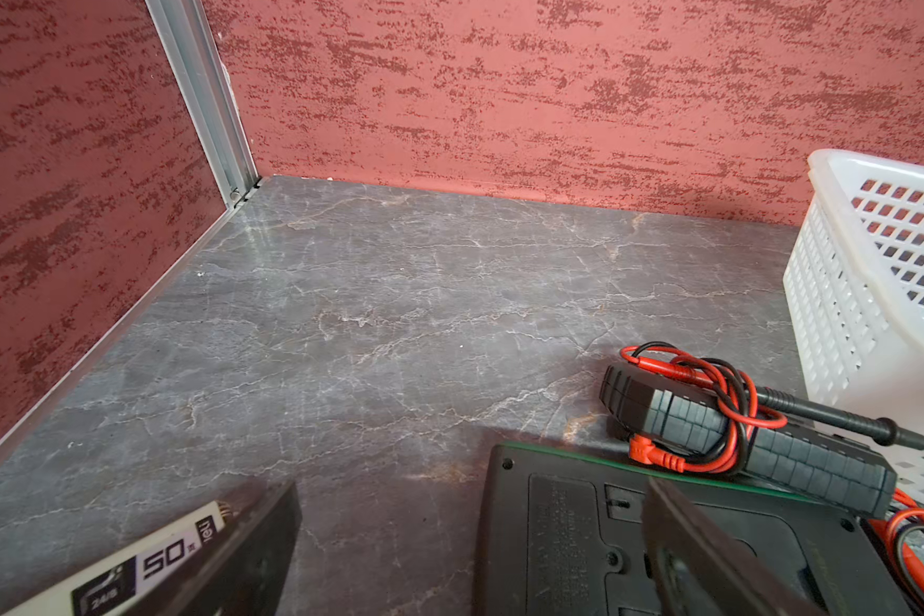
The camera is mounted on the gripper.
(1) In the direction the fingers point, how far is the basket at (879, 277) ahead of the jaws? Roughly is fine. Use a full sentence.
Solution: Ignoring sideways offset, the basket at (879, 277) is ahead of the fingertips along the tool axis by 0.09 m.
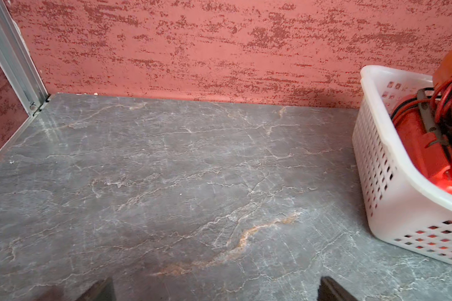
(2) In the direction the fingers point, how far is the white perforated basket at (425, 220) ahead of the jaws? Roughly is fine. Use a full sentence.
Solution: Ignoring sideways offset, the white perforated basket at (425, 220) is ahead of the fingertips along the tool axis by 0.08 m.
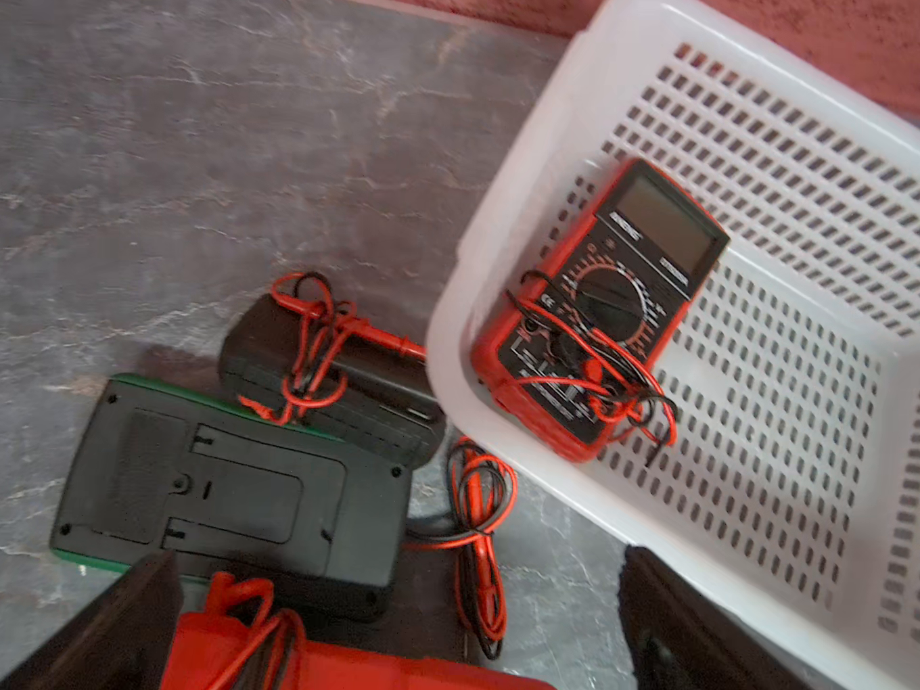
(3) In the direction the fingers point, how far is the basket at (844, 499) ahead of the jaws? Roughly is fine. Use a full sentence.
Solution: Ignoring sideways offset, the basket at (844, 499) is ahead of the fingertips along the tool axis by 0.15 m.
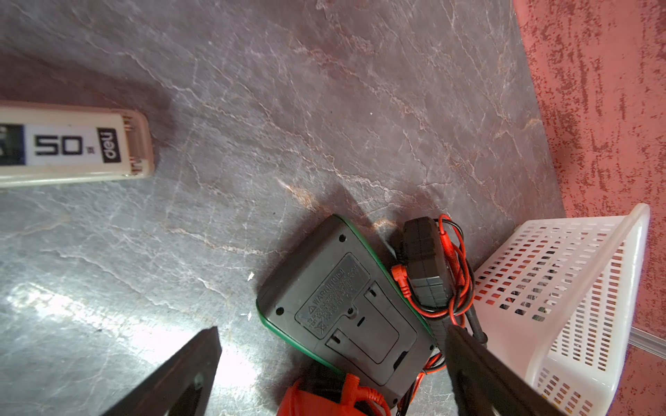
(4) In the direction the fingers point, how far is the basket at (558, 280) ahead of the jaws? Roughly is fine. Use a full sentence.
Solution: Ignoring sideways offset, the basket at (558, 280) is ahead of the fingertips along the tool axis by 0.11 m.
